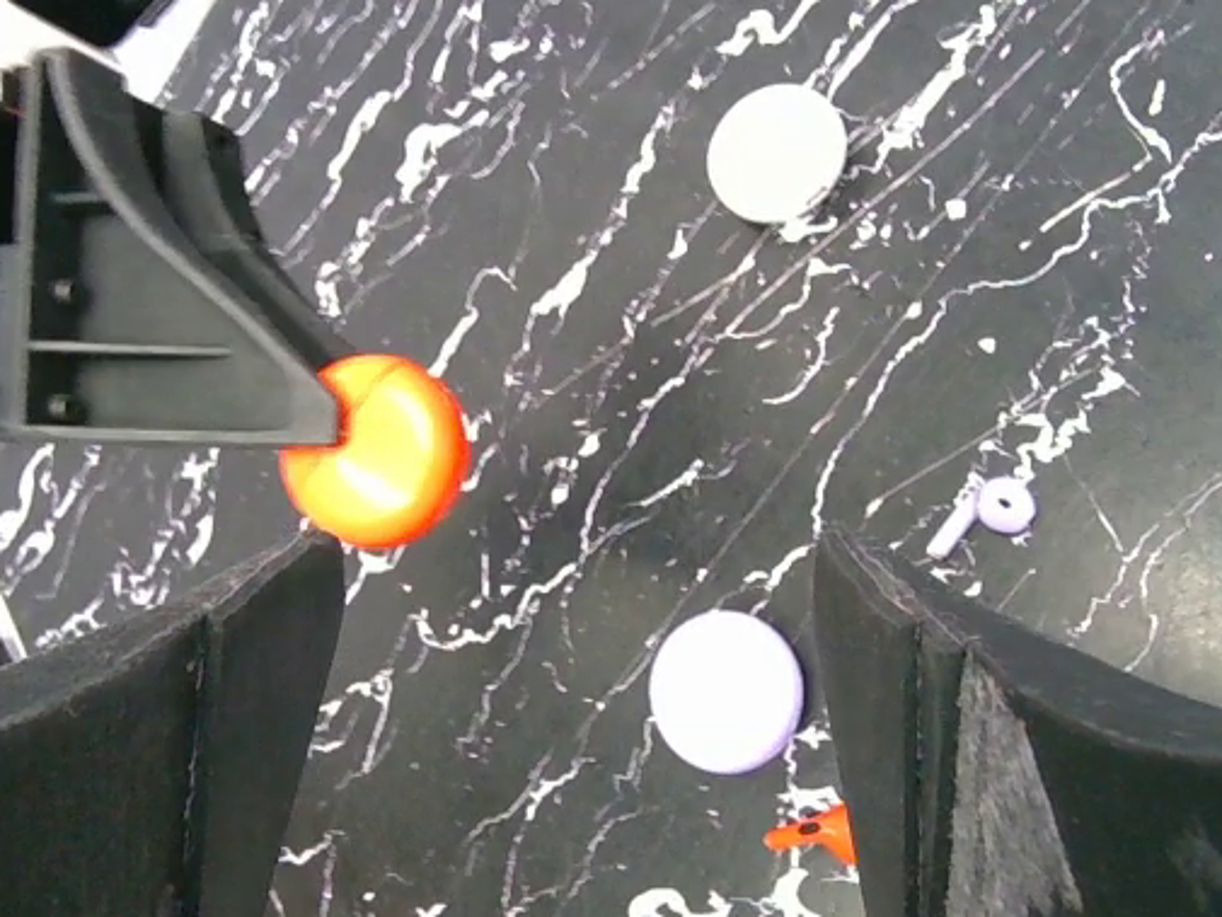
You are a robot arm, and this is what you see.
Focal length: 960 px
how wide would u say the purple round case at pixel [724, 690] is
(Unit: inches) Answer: Approximately 1.9 inches
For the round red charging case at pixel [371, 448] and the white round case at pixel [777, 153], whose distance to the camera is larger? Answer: The white round case
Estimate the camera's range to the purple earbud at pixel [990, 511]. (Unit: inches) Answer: Approximately 10.7 inches
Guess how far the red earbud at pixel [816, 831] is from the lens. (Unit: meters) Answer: Approximately 0.275 meters
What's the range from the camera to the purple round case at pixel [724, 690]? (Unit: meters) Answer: Approximately 0.288 meters
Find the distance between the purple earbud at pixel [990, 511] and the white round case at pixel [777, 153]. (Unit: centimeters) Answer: Approximately 14.5 centimeters
